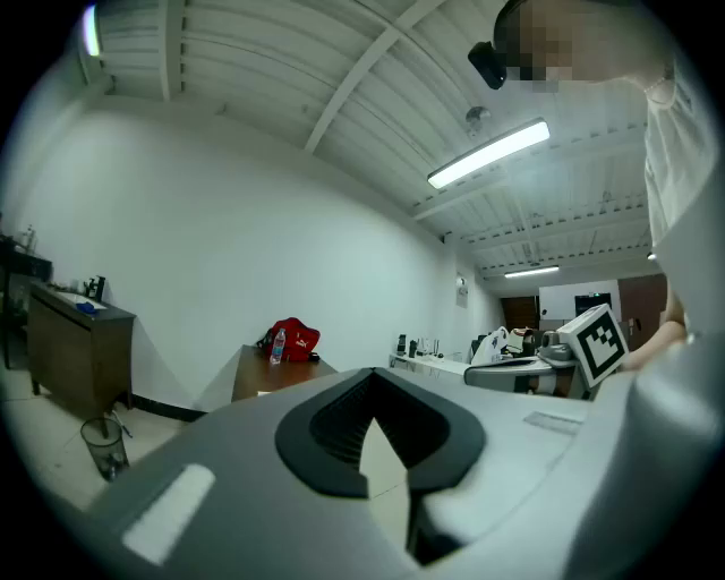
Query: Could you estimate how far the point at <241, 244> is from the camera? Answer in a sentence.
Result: The camera is separated from the point at <241, 244> by 112 centimetres.
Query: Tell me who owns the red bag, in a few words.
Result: Can't tell from the photo.
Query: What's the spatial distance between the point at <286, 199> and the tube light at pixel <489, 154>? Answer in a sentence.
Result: Between the point at <286, 199> and the tube light at pixel <489, 154>, the distance is 178 centimetres.
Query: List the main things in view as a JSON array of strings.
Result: ["red bag", "plastic bottle", "brown table", "dark wooden cabinet", "waste bin", "ceiling lights", "black and white marker cube", "person", "black gripper jaws"]
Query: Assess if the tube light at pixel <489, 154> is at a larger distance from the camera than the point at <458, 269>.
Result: No.
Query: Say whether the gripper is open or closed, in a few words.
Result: Open, at least partly.
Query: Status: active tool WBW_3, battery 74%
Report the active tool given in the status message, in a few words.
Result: WBW_3
